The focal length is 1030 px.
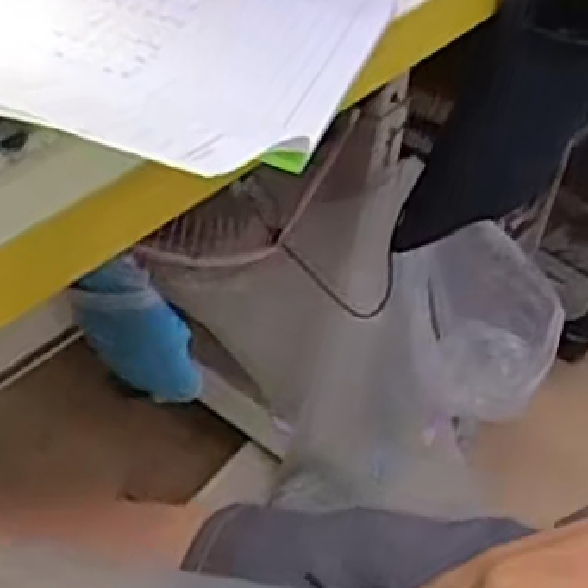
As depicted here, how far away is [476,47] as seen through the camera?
599 millimetres

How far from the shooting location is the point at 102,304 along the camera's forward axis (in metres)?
0.643

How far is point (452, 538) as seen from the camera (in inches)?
18.59

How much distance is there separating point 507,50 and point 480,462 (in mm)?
685

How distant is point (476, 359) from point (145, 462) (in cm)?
41.9

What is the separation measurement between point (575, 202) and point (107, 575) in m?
1.168

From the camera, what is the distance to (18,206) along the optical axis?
38.7 centimetres

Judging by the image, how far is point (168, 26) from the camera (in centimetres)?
48.1

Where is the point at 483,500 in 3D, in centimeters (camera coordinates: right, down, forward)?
(21.6, 23.6, 117.9)

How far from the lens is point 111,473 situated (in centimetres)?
110.1

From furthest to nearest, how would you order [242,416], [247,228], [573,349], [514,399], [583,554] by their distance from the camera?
[573,349] → [242,416] → [514,399] → [247,228] → [583,554]

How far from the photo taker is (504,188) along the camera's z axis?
0.700 metres

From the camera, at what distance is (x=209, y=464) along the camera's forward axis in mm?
1136

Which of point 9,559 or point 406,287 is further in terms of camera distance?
point 406,287

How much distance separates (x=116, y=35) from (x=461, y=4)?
0.198 m

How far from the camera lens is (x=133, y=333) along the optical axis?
2.151 feet

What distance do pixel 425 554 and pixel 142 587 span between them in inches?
6.24

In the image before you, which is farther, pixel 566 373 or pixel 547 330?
pixel 566 373

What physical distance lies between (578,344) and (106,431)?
589 millimetres

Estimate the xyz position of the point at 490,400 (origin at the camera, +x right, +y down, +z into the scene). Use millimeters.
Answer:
(167, 91, 875)

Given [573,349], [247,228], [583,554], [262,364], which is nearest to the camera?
[583,554]

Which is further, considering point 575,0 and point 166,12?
point 575,0

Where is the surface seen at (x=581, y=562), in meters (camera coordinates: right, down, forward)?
(0.106, 0.099, 0.380)
